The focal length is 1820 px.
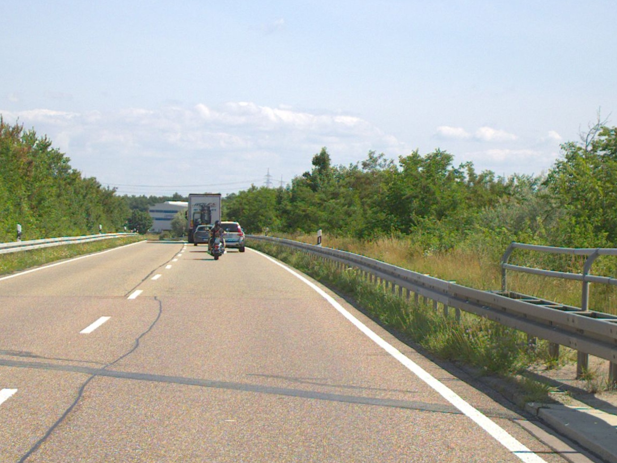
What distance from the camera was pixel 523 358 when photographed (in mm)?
17326

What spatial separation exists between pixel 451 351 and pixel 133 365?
11.6ft

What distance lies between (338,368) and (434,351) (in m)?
2.53

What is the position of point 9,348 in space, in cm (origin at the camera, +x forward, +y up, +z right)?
(2160, -138, -357)

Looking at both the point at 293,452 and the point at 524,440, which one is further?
the point at 524,440

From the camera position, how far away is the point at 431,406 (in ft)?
50.6

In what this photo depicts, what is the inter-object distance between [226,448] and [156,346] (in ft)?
32.5

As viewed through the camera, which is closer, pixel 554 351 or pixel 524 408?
pixel 524 408

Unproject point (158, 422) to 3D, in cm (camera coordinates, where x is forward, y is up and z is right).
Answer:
(1377, -144, -114)

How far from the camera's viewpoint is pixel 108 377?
1760cm

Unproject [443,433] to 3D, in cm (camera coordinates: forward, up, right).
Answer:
(1337, -147, 99)

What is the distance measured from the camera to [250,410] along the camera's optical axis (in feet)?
48.5

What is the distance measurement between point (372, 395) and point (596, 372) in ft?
7.04

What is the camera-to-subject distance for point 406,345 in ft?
76.1

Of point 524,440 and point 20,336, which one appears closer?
point 524,440

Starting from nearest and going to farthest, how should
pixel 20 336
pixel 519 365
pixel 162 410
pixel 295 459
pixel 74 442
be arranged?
pixel 295 459, pixel 74 442, pixel 162 410, pixel 519 365, pixel 20 336

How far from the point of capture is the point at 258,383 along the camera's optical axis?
1732 centimetres

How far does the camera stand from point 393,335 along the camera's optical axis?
990 inches

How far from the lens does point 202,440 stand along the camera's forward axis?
12666 millimetres

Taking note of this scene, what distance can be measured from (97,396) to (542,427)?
4138 millimetres

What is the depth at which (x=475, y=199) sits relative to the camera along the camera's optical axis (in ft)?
255

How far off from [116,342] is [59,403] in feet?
25.3

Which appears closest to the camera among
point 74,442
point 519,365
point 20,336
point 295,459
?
point 295,459
